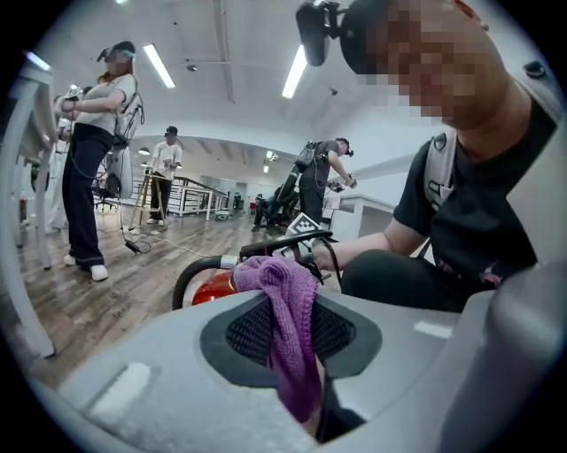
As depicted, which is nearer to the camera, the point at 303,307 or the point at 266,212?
the point at 303,307

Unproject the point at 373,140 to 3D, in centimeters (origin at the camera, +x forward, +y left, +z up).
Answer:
(174.9, -142.3, 136.0)

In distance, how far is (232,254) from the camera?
128.5cm

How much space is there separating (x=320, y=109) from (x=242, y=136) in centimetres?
207.1

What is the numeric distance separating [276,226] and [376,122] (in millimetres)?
2888

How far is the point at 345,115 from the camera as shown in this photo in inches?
97.63

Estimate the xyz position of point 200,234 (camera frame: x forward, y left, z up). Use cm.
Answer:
(173.2, 121.2, -14.8)

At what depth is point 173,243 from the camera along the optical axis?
1.153 meters

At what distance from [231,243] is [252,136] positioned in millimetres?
2930

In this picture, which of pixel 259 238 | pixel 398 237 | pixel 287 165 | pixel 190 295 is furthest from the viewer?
pixel 287 165

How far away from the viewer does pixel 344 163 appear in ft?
8.188

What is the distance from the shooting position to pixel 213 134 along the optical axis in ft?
9.442

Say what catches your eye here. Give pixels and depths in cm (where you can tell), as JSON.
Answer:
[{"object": "cloth", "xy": [286, 304], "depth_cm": 8.5}, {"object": "extinguisher", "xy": [213, 287]}]

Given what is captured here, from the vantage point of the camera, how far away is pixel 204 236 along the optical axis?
164.8 cm

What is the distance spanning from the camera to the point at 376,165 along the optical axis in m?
1.688

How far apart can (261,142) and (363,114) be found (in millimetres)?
2441

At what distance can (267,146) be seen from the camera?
3205 mm

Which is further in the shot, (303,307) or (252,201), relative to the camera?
(252,201)
